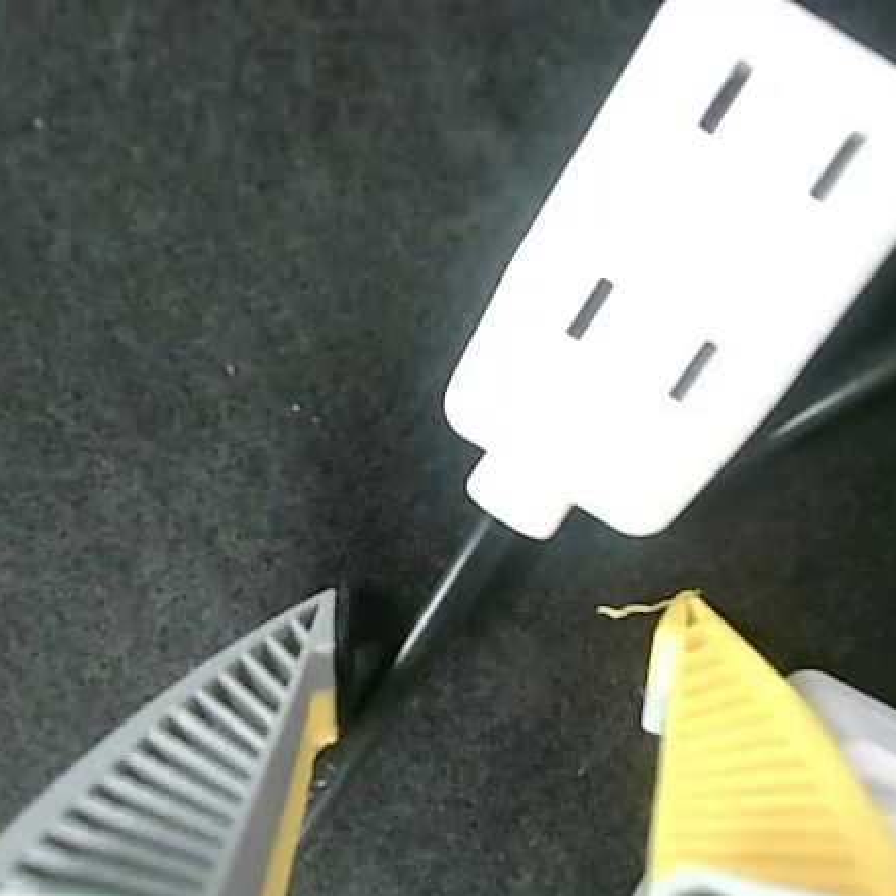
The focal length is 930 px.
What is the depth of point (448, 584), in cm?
12.1
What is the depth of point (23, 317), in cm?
11.9
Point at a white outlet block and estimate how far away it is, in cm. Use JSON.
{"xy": [701, 266], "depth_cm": 9.0}
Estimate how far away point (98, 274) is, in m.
0.117
